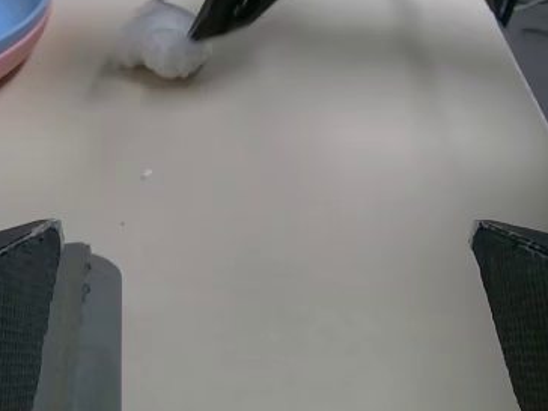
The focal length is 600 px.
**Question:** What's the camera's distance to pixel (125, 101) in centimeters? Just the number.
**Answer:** 30.6

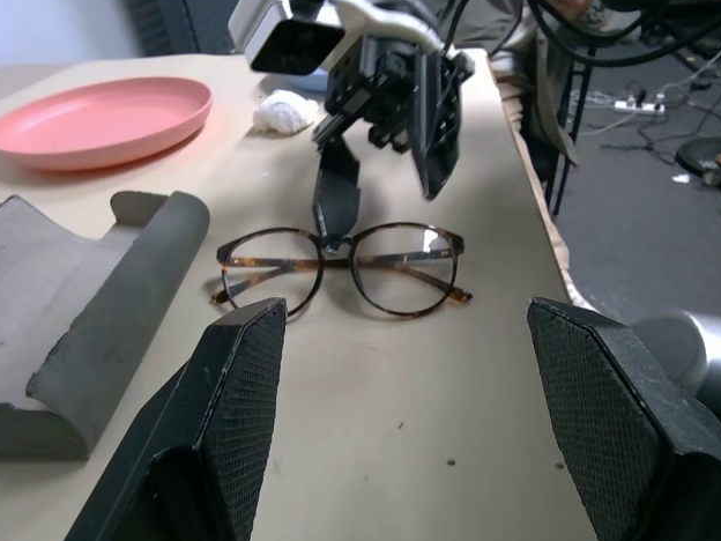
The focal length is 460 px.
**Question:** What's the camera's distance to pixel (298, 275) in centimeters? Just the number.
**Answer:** 25.6

